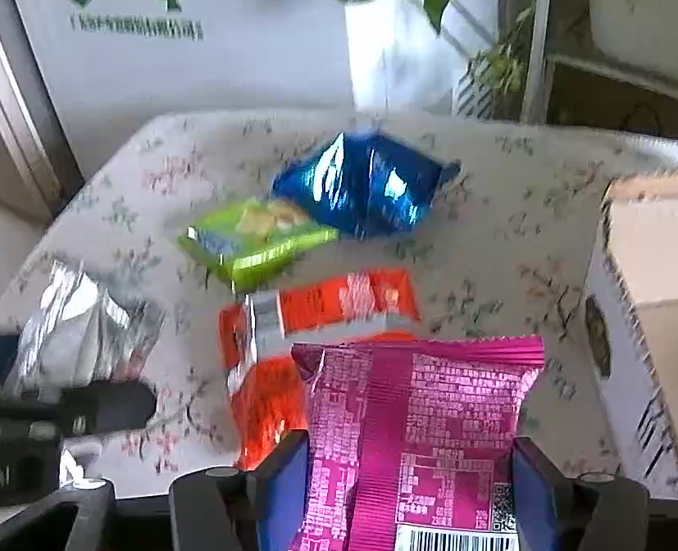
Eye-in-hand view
| distance camera to the spot at pixel (131, 469) | 264 mm. |
| depth of the spot at pixel (125, 545) | 83 mm. |
| the spot at pixel (125, 493) z distance from camera | 255 mm. |
| spatial distance the spot at pixel (359, 248) to the spot at pixel (131, 469) | 174 mm. |
| front-most of the spot at pixel (359, 248), the spot at pixel (26, 166) | The spot at pixel (359, 248). |
| the spot at pixel (484, 228) depth value | 355 mm. |
| the spot at pixel (349, 171) depth value | 326 mm. |
